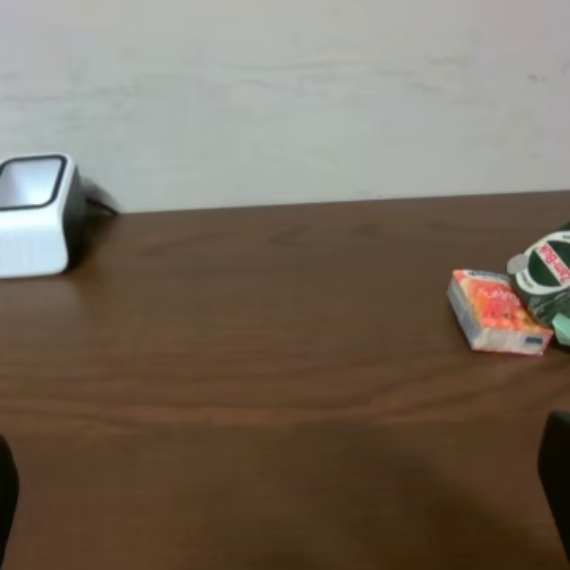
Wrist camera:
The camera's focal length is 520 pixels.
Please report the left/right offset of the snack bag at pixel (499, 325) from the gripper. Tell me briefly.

16.0 cm right.

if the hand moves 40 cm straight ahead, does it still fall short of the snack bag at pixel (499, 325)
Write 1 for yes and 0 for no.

0

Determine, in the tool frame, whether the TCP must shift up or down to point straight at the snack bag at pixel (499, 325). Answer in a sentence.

Move the gripper down.

